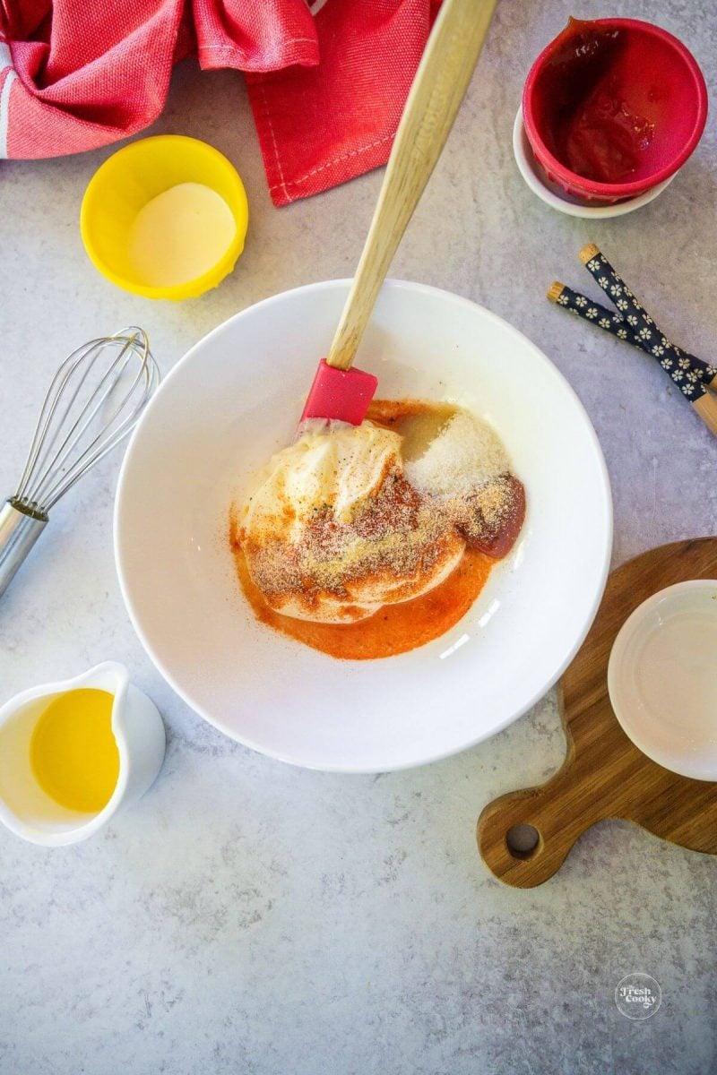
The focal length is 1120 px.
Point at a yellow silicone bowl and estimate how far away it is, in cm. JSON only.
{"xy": [144, 186], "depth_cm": 50.3}
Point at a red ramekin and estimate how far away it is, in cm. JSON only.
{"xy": [653, 100], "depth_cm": 48.0}
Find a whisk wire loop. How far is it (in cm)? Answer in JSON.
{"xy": [82, 419], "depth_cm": 51.5}
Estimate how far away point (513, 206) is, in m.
0.507
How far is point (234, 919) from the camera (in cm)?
50.4
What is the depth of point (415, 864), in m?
0.501
